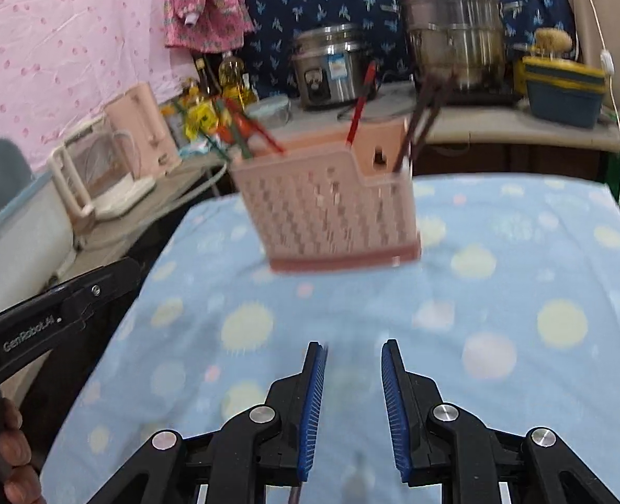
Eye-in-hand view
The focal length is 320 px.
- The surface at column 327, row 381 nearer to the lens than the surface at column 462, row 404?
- No.
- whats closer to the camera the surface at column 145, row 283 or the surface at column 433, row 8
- the surface at column 145, row 283
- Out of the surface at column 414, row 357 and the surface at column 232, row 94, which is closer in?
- That would be the surface at column 414, row 357.
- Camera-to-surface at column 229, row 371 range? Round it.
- I'd estimate 0.30m.
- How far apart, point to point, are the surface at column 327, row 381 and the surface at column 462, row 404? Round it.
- ~0.11m
